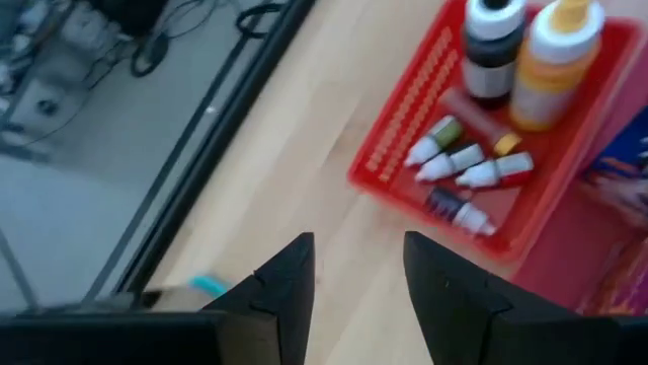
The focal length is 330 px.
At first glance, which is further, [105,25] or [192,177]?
[105,25]

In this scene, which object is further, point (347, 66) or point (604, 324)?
point (347, 66)

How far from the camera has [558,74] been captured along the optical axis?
16.7 cm

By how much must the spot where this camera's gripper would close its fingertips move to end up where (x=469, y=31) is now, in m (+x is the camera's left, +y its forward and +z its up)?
(-0.071, 0.076, 0.107)

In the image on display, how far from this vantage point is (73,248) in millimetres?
1834

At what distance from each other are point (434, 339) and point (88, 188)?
2339 mm

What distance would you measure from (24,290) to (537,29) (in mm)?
2679

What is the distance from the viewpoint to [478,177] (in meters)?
0.22

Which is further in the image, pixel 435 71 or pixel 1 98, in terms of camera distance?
pixel 1 98

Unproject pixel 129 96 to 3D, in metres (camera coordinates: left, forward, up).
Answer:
(1.206, 1.982, 0.542)

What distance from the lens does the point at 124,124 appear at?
6.340ft

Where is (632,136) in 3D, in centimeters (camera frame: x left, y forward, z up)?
(-13.0, 13.8, 2.1)

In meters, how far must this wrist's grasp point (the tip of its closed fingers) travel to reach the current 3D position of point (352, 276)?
0.16

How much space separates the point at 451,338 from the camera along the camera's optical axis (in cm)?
7.3

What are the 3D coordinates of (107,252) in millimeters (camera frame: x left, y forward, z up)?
(1147, 1701, -352)

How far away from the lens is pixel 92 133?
6.739 feet

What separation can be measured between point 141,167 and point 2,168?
1.56 metres

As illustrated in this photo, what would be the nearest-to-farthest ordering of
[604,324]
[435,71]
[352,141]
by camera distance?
1. [604,324]
2. [435,71]
3. [352,141]

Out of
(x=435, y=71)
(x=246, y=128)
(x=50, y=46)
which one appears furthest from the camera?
(x=50, y=46)

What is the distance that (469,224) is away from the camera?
22.2cm

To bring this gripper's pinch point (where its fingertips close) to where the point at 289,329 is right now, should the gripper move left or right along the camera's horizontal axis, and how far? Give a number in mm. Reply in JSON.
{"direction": "left", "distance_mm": 18}

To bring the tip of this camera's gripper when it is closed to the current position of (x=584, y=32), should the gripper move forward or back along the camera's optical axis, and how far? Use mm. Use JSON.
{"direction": "forward", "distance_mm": 39}

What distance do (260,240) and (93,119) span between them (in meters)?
2.34

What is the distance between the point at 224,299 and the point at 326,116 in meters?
0.26

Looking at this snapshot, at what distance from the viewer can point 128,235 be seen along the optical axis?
5.483 ft

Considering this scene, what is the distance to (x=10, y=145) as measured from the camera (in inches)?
82.77

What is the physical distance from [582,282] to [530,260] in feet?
0.10
